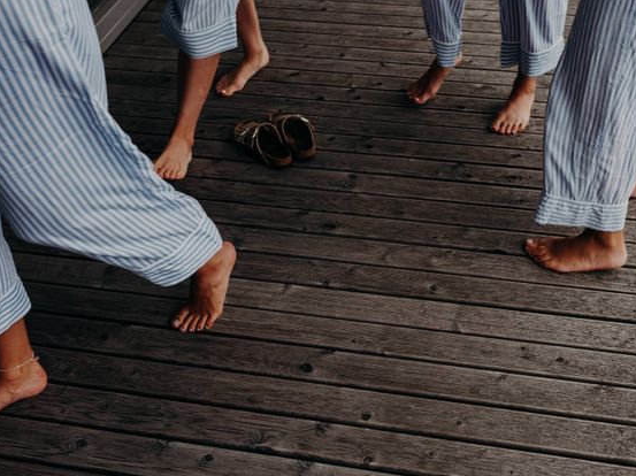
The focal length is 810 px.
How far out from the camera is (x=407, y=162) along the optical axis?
241cm

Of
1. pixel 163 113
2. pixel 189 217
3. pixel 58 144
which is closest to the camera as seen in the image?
pixel 58 144

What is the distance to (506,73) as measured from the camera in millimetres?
2791

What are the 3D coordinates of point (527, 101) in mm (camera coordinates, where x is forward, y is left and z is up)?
(2518, -649, 423)

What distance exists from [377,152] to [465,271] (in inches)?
22.3

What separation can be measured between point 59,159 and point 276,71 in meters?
1.54

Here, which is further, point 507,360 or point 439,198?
point 439,198

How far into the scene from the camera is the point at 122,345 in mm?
1909

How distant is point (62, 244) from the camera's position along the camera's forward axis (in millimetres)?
1501

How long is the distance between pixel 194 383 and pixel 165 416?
4.1 inches

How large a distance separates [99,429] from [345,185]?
0.99 meters

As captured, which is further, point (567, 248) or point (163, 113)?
point (163, 113)

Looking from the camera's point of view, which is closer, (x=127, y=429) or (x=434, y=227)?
(x=127, y=429)

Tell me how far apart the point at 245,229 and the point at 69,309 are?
503 millimetres

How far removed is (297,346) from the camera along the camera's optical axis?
1.88 m

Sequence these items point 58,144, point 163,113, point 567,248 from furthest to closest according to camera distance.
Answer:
1. point 163,113
2. point 567,248
3. point 58,144

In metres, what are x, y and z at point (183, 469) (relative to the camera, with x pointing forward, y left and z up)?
(1.63, 0.27, -0.46)

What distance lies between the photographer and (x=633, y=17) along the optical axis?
166 centimetres

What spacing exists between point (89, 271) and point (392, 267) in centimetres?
79

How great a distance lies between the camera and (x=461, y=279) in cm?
202

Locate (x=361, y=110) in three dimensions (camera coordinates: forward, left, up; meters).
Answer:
(2.64, -0.14, 0.41)

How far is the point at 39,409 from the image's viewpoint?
177 cm

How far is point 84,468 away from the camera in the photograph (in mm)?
1647
